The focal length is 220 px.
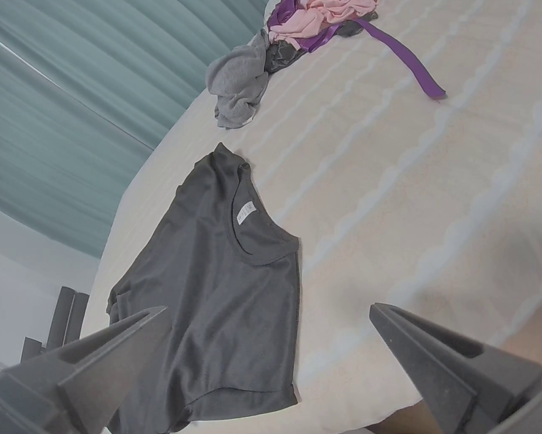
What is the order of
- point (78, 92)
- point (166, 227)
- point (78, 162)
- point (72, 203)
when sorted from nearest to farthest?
point (166, 227), point (78, 92), point (78, 162), point (72, 203)

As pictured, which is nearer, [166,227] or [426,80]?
[426,80]

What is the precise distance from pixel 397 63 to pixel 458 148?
16.7 centimetres

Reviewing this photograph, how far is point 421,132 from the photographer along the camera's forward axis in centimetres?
17.2

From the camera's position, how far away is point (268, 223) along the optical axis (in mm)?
258

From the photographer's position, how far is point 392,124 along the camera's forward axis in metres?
0.198

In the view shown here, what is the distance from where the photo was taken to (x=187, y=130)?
823 millimetres

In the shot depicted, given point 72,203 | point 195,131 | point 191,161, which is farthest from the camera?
point 72,203

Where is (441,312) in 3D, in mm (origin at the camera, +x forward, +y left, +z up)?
(116, -112, -64)

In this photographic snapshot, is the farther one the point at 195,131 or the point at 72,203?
the point at 72,203

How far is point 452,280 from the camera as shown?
0.118m

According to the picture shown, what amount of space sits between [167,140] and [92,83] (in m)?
0.900

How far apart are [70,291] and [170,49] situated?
2474 millimetres

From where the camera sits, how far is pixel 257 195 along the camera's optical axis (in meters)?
0.299

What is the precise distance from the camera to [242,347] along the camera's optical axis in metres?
0.197

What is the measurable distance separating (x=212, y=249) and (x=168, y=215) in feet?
0.654

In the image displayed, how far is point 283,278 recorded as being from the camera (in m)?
0.207

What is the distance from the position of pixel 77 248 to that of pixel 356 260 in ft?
9.788

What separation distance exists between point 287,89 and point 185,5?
1418mm

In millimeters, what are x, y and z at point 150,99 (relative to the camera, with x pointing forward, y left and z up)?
(1357, 902, 859)

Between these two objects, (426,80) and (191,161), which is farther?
(191,161)

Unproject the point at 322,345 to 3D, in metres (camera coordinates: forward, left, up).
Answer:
(0.159, -0.041, -0.101)

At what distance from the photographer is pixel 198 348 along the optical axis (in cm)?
22.9
